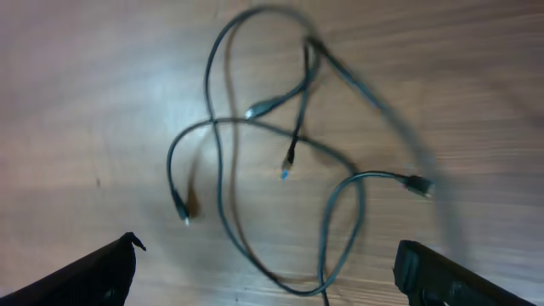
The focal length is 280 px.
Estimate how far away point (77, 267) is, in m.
0.070
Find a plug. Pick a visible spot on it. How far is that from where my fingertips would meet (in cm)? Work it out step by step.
Where the fingertips would meet: at (268, 253), depth ≈ 9.5 cm
Plug: at (418, 184), depth ≈ 28.6 cm
Ahead = object depth - fingertip depth = 28.6 - 9.5 = 19.1 cm
Right of the fingertips ≈ 15.6 cm
Down from the fingertips ≈ -0.2 cm
Straight-line distance = √(ahead² + right² + down²) = √(19.1² + 15.6² + (-0.2)²) = 24.7 cm
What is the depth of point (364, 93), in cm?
29.7
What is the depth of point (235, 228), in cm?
36.9
